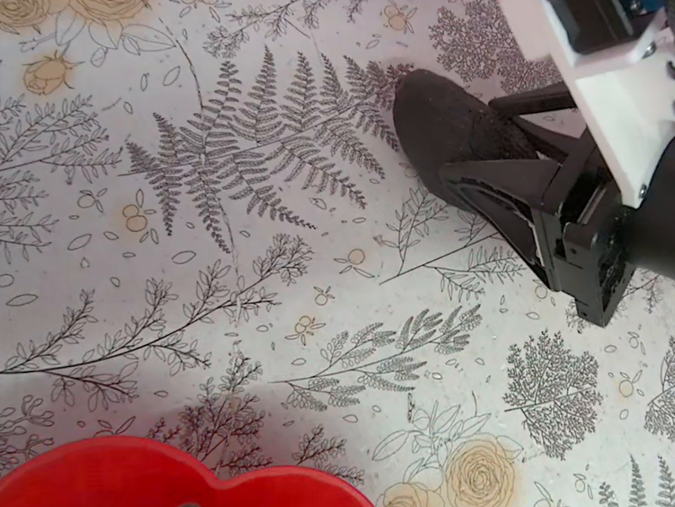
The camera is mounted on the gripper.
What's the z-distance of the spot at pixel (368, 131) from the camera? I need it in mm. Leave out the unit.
324
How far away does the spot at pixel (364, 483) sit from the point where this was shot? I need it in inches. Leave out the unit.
11.5
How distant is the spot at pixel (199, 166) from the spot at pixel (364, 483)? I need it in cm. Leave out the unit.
17.0
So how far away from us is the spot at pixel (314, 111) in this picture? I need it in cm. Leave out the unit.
32.6
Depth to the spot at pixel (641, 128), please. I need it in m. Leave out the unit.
0.173
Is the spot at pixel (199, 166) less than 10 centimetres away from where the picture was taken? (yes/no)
No
